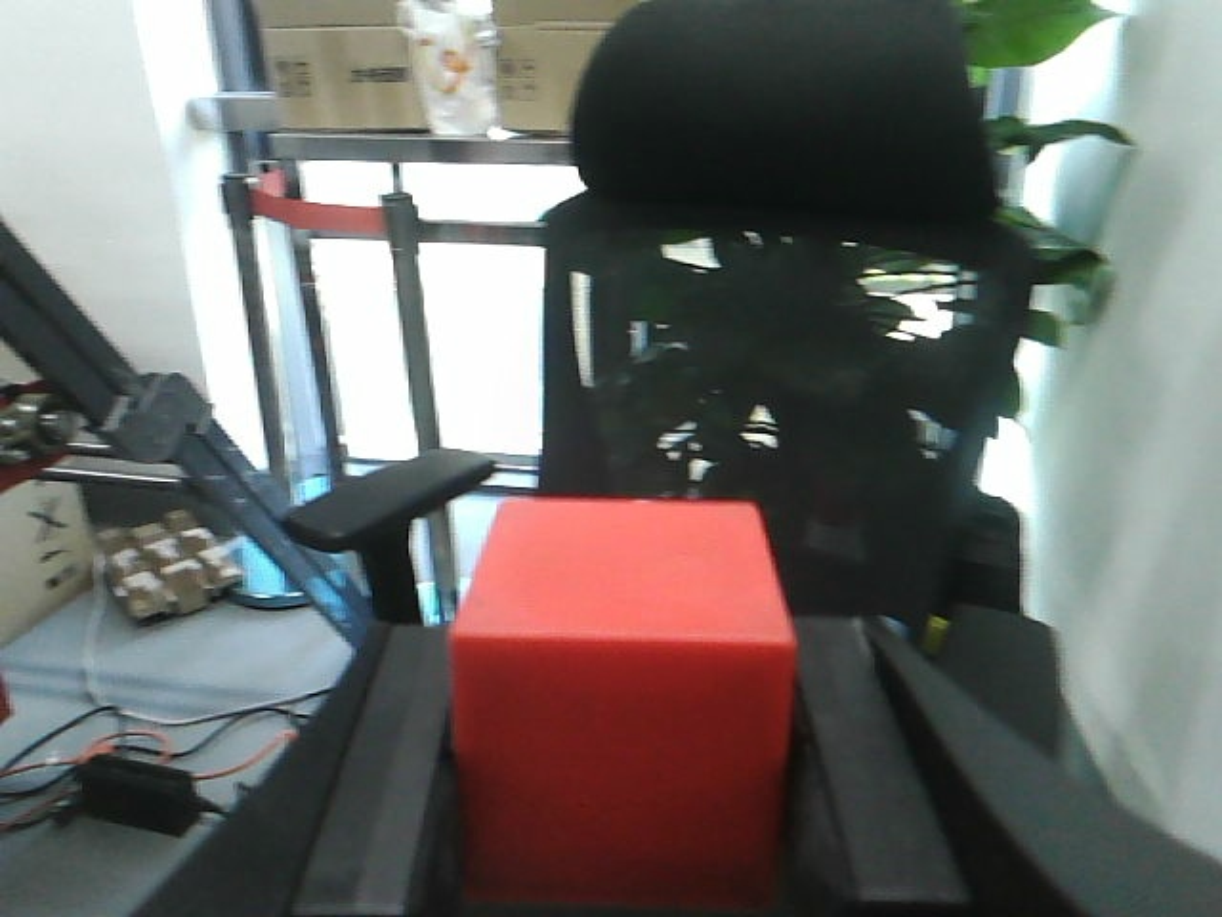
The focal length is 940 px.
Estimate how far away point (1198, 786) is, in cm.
111.9
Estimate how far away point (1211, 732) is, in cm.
109.1
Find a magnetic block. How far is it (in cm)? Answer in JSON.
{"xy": [621, 635], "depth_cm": 8.4}
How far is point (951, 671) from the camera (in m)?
0.64
